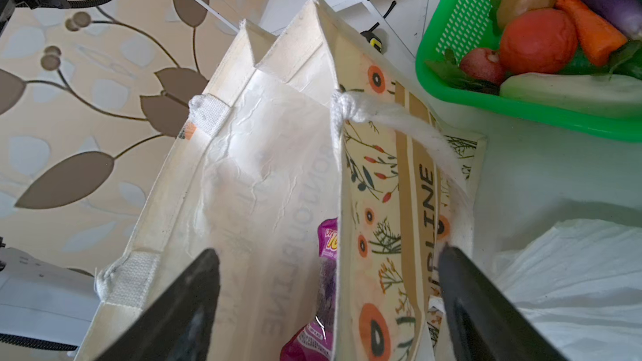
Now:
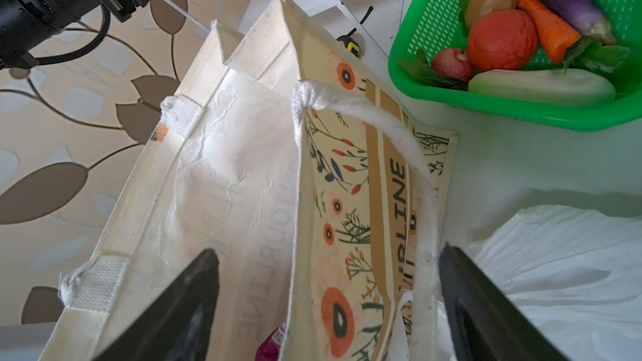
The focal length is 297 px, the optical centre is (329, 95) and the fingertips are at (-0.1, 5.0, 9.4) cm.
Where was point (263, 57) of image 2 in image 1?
[294, 60]
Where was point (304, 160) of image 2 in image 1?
[343, 174]
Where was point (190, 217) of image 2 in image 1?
[217, 215]
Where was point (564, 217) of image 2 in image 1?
[606, 233]
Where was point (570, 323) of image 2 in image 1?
[608, 343]
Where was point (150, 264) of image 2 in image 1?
[179, 261]
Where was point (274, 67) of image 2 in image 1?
[304, 70]
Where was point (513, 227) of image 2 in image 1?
[549, 240]
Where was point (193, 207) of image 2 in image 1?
[219, 205]
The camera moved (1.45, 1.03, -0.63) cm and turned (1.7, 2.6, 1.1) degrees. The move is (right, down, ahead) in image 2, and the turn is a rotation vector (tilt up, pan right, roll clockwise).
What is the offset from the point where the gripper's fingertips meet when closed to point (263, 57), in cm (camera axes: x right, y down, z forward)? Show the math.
In image 1: (294, 60)
Lens distortion: small
Without the rotation = (294, 60) rotated by (-1.7, -2.6, -1.1) degrees = (280, 70)
Shift in x = 280 - 263 = 17 px
Pixels from centre = 280 - 329 = -49 px
Depth = (focal length * move right - pixels from centre * move ahead) / shift = (297 * 1.45 - (-49) * (-0.63)) / 17 = (430.65 - 30.87) / 17 = 399.78 / 17 = 23.5 cm
Right of the camera = (x - centre x) * depth / focal length = (263 - 329) * 23.5 / 297 = -5.2 cm
Down from the camera = (y - centre y) * depth / focal length = (57 - 95) * 23.5 / 297 = -3.0 cm
From the fingertips = (right, down, depth) - fingertips = (-5.2, -3.0, 23.5) - (-0.1, 5.0, 9.4) = (-5.1, -8.0, 14.1) cm
Would closing now pinch that exact spot? no
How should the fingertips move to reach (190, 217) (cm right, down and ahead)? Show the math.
In image 1: (217, 215)
Lens distortion: small
Without the rotation = (217, 215) rotated by (-1.7, -2.6, -1.1) degrees = (202, 230)
Shift in y = 230 - 217 = 13 px
Pixels from centre = 230 - 95 = 135 px
Depth = (focal length * move down - pixels from centre * move ahead) / shift = (297 * 1.03 - 135 * (-0.63)) / 13 = (305.91 - (-85.05)) / 13 = 390.96 / 13 = 30.1 cm
Right of the camera ≈ -14.2 cm
Down from the camera ≈ 11.6 cm
From the fingertips = (right, down, depth) - fingertips = (-14.2, 11.6, 30.1) - (-0.1, 5.0, 9.4) = (-14.1, 6.6, 20.7) cm
Would closing now pinch that exact spot? no
